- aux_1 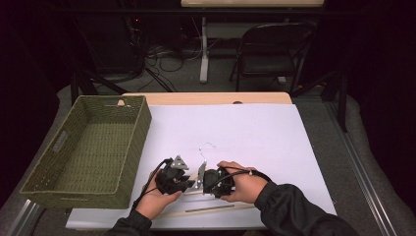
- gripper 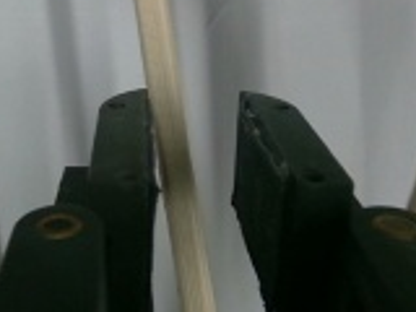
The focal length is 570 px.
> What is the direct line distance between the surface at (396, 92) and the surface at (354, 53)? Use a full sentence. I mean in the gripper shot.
The estimated distance from the surface at (354, 53) to the surface at (396, 92) is 1.6 cm.
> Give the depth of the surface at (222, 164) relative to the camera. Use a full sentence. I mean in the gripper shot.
Measured from the camera, the surface at (222, 164) is 13.8 cm away.
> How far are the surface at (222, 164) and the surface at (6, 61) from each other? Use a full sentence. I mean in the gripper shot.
The real-world distance between the surface at (222, 164) and the surface at (6, 61) is approximately 5.7 cm.
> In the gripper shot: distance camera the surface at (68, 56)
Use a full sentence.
From the lens, the surface at (68, 56) is about 13.0 cm away.
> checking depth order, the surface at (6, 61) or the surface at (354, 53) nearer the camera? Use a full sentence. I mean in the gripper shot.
Measured from the camera, the closer of the surface at (6, 61) and the surface at (354, 53) is the surface at (6, 61).
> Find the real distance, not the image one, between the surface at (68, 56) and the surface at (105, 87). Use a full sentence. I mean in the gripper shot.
Measured in 3D, the distance from the surface at (68, 56) to the surface at (105, 87) is 1.1 cm.
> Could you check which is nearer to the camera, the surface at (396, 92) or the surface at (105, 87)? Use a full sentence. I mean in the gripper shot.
Between the surface at (396, 92) and the surface at (105, 87), the lens is nearest to the surface at (105, 87).
